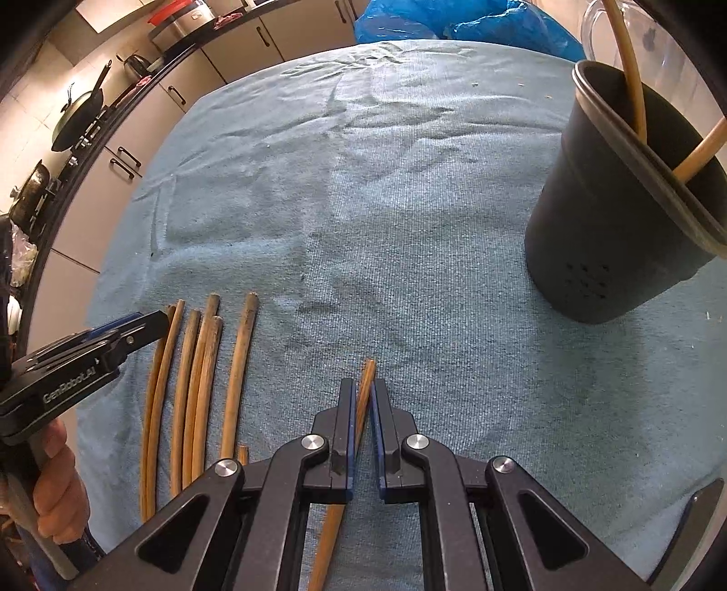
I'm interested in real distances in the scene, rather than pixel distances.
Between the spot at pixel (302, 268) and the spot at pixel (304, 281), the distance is 0.8 centimeters.
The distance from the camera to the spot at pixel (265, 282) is 16.0 centimeters.
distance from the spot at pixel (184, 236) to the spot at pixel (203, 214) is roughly 2.5 centimeters
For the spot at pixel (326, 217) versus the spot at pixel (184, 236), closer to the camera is the spot at pixel (326, 217).
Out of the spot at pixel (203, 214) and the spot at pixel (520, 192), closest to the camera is the spot at pixel (520, 192).
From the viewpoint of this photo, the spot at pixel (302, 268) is 15.6 centimeters away.
